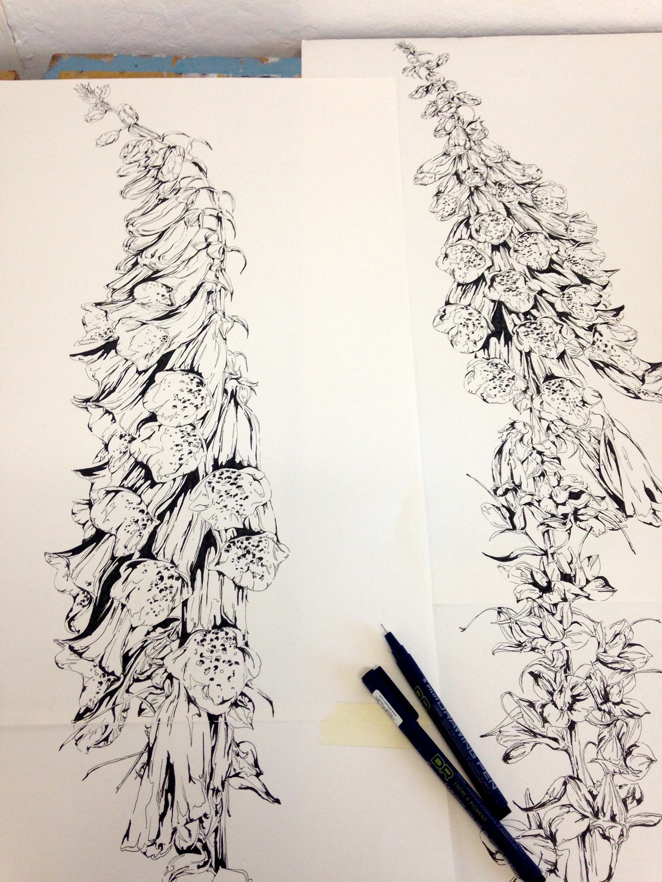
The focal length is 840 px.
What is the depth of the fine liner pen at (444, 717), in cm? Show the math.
Edge pixels: (385, 632), (505, 816)
Actual span parallel to the image plane ≈ 12.2 cm
Apparent span = √((505 − 385)² + (816 − 632)²) = 220 px
Distance from the camera = focal length × actual span / apparent span = 840 × 12.2 / 220 = 46.6 cm
